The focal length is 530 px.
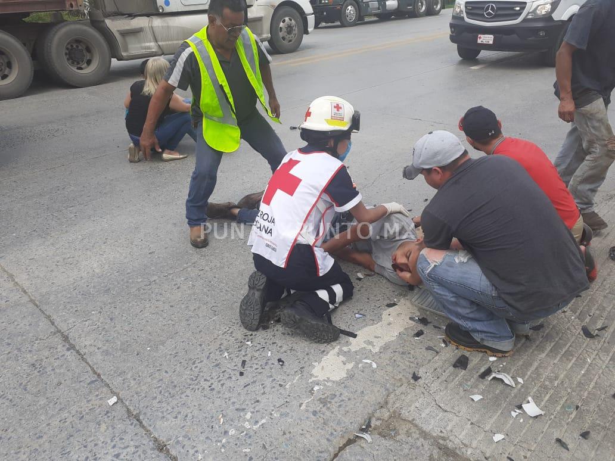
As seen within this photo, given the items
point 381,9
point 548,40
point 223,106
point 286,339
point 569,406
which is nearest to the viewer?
point 569,406

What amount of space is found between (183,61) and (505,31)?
767 cm

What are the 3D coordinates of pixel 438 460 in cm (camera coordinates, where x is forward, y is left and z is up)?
(230, -57, -100)

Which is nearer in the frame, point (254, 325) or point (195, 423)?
point (195, 423)

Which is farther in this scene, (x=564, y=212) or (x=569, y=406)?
(x=564, y=212)

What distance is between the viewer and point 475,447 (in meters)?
2.34

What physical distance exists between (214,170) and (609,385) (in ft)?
9.73

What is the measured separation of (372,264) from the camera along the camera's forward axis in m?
3.77

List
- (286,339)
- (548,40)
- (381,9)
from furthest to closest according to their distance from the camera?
(381,9) → (548,40) → (286,339)

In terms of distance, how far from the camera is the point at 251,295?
3.17 m

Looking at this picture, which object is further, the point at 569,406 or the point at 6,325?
the point at 6,325

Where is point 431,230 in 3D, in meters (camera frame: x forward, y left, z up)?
(2.76, -0.65, 0.00)

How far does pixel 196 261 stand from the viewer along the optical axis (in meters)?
4.05

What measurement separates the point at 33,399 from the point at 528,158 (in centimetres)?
309

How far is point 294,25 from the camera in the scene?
12.6 meters

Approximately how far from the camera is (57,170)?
6.00 meters

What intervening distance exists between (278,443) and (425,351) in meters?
1.01

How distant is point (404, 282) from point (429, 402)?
1073 millimetres

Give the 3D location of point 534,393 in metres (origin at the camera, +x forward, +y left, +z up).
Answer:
(2.60, -1.12, -0.81)

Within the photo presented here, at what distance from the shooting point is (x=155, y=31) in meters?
10.2

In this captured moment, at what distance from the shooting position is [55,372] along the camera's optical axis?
9.53 feet

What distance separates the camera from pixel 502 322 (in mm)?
2873

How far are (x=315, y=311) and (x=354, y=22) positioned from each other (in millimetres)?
16659
